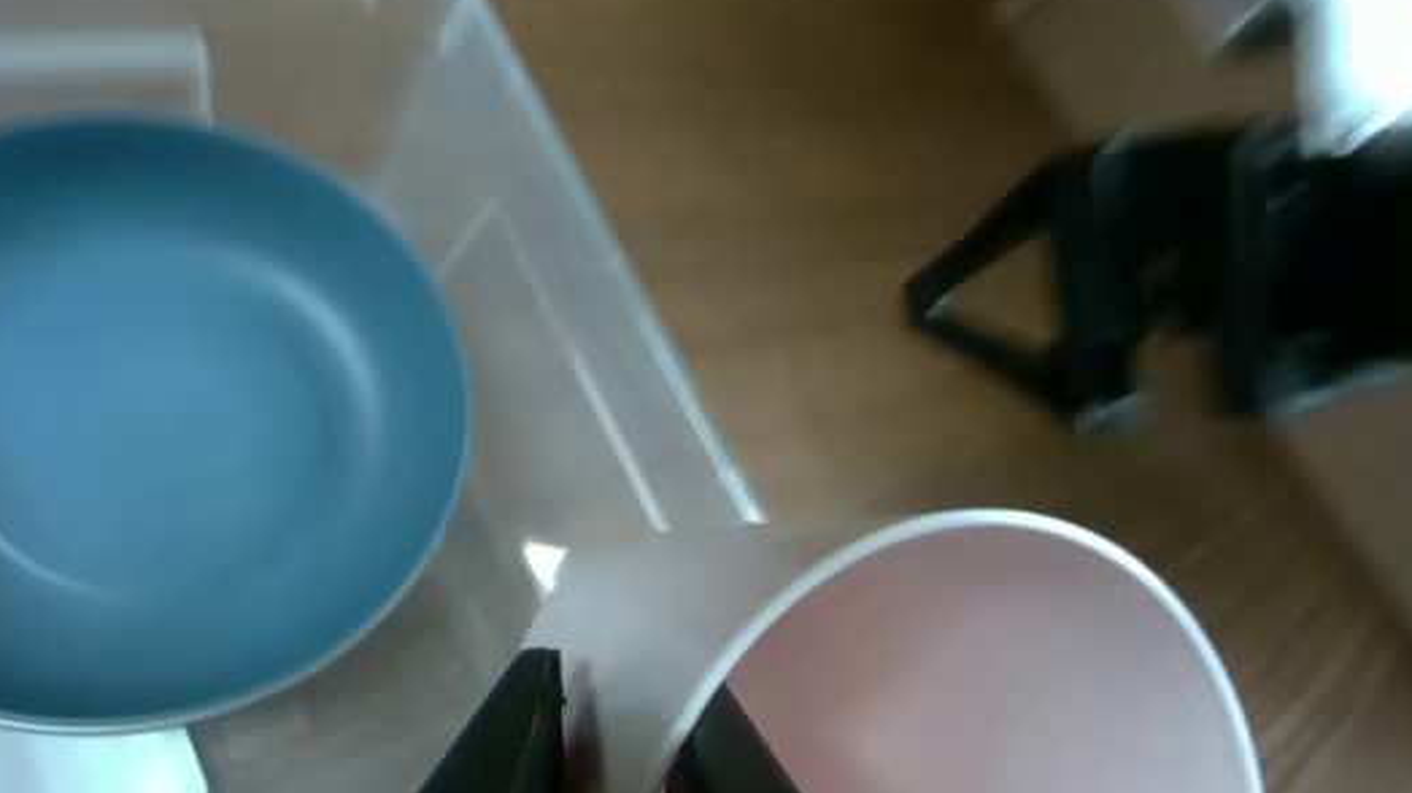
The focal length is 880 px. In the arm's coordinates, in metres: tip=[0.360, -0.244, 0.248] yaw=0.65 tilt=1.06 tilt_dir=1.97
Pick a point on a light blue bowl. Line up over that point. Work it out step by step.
Light blue bowl: pixel (112, 376)
Where the gripper would land: (612, 693)
Gap right in the image ≈ -0.096 m
Gap up in the image ≈ 0.138 m
Image right, in the arm's axes = (cos(yaw), sin(yaw)) = (cos(0.65), sin(0.65)) = (0.796, 0.605)
Image up, in the arm's axes = (-sin(yaw), cos(yaw)) = (-0.605, 0.796)
Move = gap right × image right + gap up × image up = -0.096 × (0.796, 0.605) + 0.138 × (-0.605, 0.796) = (-0.160, 0.052) m
Target = tip + move = (0.360, -0.244) + (-0.160, 0.052) = (0.200, -0.192) m
Length of the move = √((-0.160)² + 0.052²) = 0.168 m
Lined up already (within 0.02 m)? 0.168 ≥ 0.02, so no
